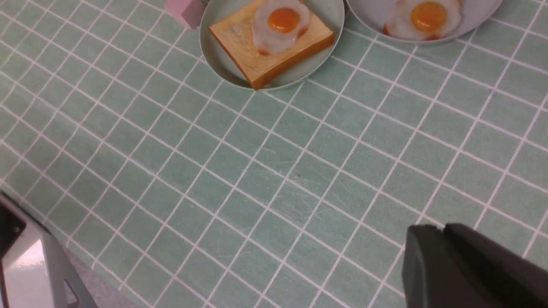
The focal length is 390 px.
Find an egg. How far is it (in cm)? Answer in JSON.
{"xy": [423, 19], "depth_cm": 45.5}
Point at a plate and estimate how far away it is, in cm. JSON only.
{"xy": [474, 16], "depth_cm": 45.0}
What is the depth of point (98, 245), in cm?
47.3
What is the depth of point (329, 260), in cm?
40.8
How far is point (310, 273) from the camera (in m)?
0.408
